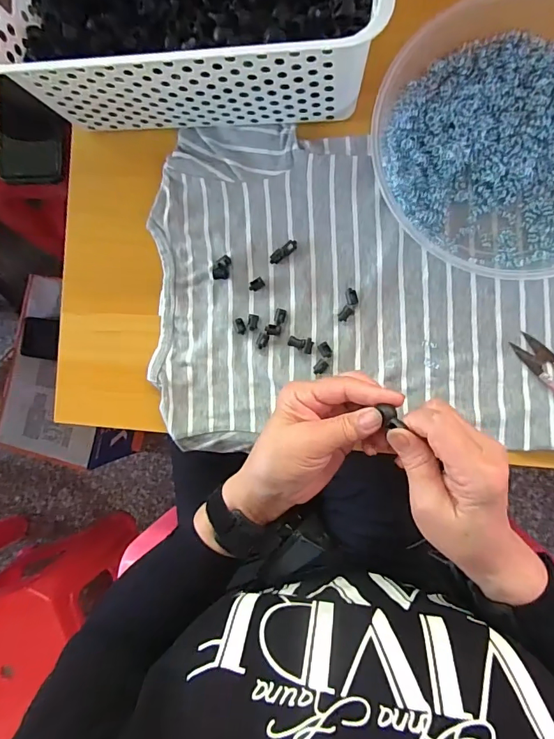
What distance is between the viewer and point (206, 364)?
408 millimetres

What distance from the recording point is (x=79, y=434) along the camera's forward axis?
0.808 m

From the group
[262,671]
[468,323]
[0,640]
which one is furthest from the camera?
[0,640]

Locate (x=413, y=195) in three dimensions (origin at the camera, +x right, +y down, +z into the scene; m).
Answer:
(0.116, -0.148, 0.368)

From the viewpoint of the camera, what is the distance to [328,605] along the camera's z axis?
11.73 inches

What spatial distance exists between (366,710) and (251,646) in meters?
0.072

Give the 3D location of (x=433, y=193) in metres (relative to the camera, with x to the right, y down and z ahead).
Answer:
(0.133, -0.150, 0.368)

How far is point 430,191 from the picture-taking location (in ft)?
1.207

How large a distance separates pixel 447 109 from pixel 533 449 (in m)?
0.295

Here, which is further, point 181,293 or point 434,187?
point 181,293

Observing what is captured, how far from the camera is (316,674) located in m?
0.246

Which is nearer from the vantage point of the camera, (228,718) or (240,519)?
(228,718)

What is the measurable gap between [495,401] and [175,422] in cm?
28.7

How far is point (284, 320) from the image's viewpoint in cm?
39.8

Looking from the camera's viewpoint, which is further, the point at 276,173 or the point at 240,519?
the point at 276,173

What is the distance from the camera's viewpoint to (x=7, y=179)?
1.731ft

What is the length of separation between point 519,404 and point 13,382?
0.833m

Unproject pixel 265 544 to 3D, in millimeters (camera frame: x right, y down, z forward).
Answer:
(-9, 141, 350)

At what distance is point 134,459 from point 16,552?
39.5 centimetres

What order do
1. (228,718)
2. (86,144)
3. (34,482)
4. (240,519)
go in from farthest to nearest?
(34,482) → (86,144) → (240,519) → (228,718)

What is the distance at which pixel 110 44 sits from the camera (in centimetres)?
36.3

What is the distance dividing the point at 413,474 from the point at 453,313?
0.527 feet

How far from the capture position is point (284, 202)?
0.399 metres
